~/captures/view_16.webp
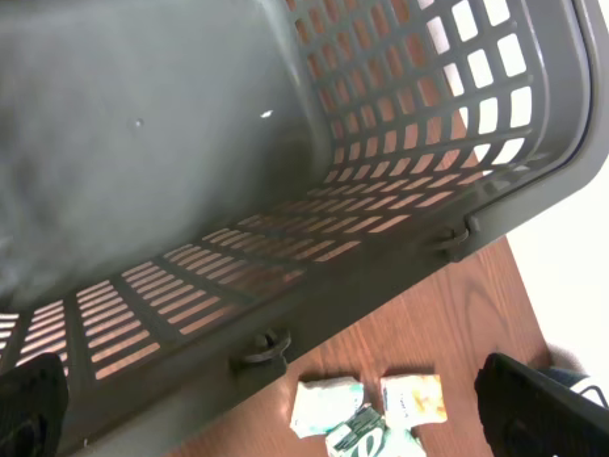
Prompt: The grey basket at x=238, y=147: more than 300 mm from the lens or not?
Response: yes

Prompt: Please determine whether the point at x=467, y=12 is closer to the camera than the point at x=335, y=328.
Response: no

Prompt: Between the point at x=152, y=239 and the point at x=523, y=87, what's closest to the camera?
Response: the point at x=523, y=87

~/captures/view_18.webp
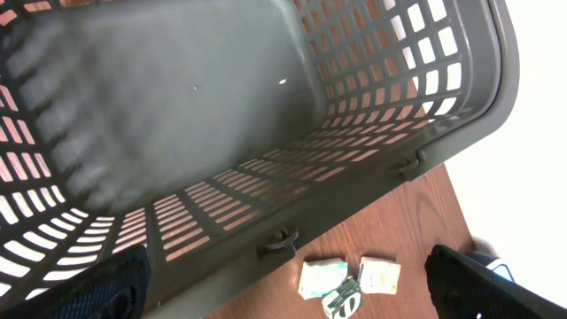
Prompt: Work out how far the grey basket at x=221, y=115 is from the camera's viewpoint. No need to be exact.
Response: 395 mm

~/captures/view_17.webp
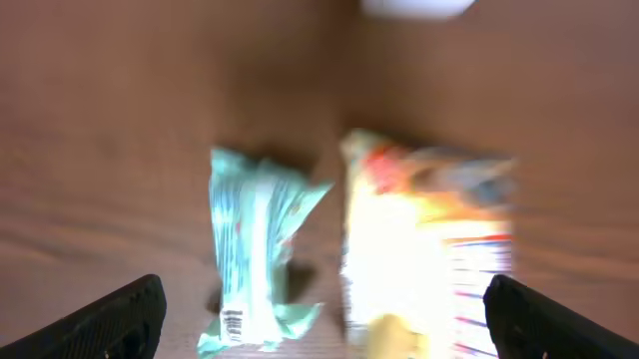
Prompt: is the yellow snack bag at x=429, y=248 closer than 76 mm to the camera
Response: no

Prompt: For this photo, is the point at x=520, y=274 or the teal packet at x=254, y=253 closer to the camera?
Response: the teal packet at x=254, y=253

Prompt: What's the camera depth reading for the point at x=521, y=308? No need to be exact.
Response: 76 mm

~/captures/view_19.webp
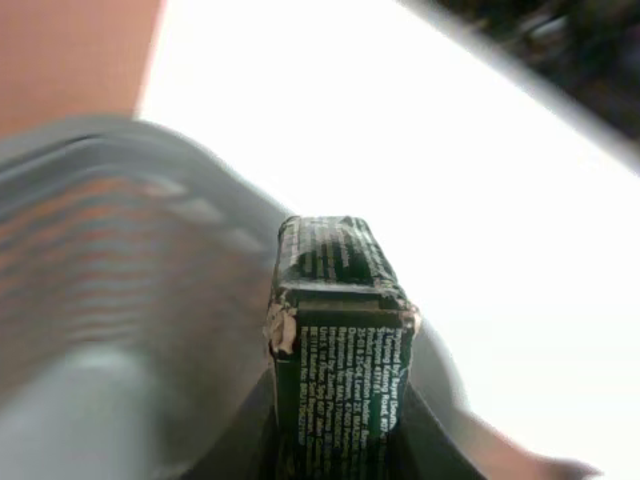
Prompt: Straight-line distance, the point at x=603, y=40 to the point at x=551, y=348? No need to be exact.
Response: 2004 mm

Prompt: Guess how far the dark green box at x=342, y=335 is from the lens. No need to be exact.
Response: 67 mm

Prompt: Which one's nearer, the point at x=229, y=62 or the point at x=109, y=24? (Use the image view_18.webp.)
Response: the point at x=109, y=24

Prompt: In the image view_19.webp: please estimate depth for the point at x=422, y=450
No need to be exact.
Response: 63 mm

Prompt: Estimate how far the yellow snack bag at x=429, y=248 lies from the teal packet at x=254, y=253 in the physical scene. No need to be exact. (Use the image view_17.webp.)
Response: 101 mm

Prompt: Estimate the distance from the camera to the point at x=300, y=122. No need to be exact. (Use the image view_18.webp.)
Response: 447 mm

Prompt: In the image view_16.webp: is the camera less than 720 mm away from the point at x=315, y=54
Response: yes

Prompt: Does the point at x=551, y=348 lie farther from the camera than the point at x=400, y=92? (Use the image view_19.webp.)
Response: yes

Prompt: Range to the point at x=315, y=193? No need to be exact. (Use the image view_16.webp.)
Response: 418 mm

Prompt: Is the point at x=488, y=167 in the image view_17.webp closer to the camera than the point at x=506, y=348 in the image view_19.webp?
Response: yes

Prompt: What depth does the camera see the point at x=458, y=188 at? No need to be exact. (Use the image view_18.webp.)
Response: 621 mm

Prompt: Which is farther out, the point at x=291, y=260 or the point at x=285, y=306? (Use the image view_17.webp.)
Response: the point at x=291, y=260

